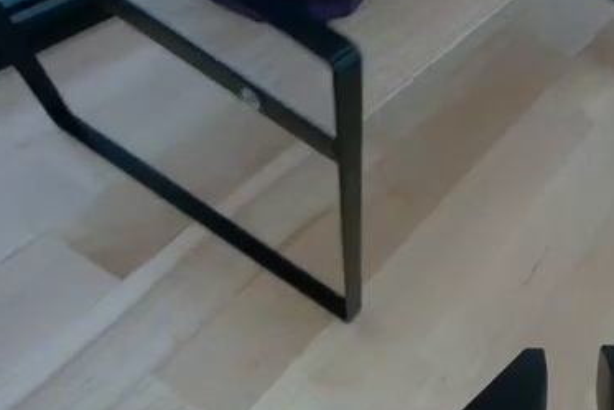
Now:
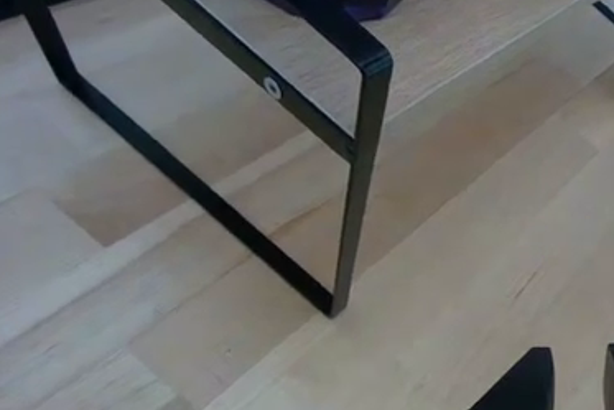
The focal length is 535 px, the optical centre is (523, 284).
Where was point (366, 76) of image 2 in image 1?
[336, 73]
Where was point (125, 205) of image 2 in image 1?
[135, 236]
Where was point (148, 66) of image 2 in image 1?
[139, 98]
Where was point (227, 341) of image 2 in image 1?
[250, 357]
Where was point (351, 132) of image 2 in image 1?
[332, 132]
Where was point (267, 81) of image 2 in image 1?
[245, 93]
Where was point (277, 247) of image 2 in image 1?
[286, 259]
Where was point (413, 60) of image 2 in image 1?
[386, 52]
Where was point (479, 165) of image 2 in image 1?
[476, 152]
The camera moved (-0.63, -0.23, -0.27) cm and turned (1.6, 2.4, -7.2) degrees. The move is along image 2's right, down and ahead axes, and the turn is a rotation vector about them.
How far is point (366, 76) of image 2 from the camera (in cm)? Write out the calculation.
Same point in image 1: (336, 73)
Lens distortion: small
With the camera's turn undone = (336, 73) rotated by (-1.6, -2.4, 7.2) degrees = (340, 64)
Parallax in x = 340 - 366 = -26 px
Pixels from centre = 340 - 523 = -183 px
Depth = (focal length × move right - pixels from centre × move ahead) / parallax = (535 × (-0.63) - (-183) × (-0.27)) / (-26) = (-337.05 - 49.41) / (-26) = -386.46 / (-26) = 14.9 cm
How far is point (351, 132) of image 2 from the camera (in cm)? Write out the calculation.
Same point in image 1: (332, 132)
Lens distortion: small
With the camera's turn undone = (332, 132) rotated by (-1.6, -2.4, 7.2) degrees = (328, 122)
Parallax in x = 328 - 351 = -23 px
Pixels from centre = 328 - 523 = -195 px
Depth = (focal length × move right - pixels from centre × move ahead) / parallax = (535 × (-0.63) - (-195) × (-0.27)) / (-23) = (-337.05 - 52.65) / (-23) = -389.7 / (-23) = 16.9 cm
